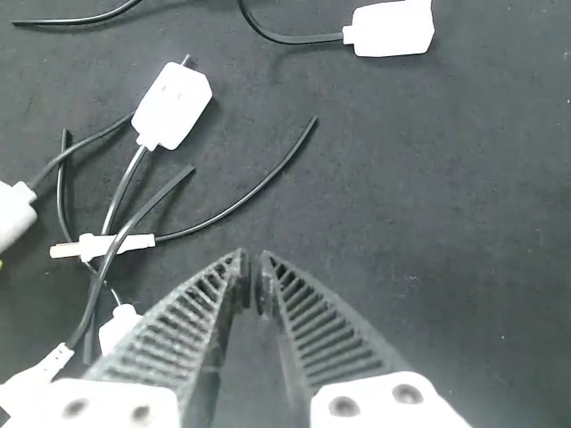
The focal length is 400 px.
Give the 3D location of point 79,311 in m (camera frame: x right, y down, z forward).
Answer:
(-0.111, 0.057, 0.225)

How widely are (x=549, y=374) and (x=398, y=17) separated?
0.724 ft

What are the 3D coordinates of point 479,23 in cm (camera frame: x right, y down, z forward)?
(13.7, -12.7, 28.0)

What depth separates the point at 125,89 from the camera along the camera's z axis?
0.273 meters

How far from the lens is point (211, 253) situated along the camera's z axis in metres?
0.233

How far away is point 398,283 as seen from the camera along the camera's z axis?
0.223 m

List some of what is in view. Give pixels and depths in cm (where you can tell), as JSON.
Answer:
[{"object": "oblong connector", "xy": [117, 329]}, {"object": "angled plug", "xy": [393, 29], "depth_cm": 25.9}]

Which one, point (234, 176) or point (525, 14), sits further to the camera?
point (525, 14)

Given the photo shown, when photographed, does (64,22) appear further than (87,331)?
Yes

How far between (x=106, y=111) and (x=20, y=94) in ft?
0.209

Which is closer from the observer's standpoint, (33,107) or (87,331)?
(87,331)

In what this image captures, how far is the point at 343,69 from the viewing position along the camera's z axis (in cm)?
27.1

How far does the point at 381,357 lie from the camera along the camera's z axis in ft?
0.287

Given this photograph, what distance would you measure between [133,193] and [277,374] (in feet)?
0.442

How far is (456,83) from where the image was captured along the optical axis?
0.866 feet

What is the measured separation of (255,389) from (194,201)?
0.363 feet

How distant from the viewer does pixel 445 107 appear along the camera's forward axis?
0.848 ft

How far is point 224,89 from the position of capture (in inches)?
10.62
